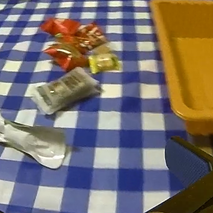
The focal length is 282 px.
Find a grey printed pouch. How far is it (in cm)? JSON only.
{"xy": [63, 91], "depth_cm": 37.1}
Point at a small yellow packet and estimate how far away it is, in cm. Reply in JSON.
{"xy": [104, 63], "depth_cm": 42.9}
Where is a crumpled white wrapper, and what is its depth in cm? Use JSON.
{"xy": [26, 139], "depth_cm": 31.6}
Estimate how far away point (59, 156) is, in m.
0.309
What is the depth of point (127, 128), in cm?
33.8
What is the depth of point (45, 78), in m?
0.432
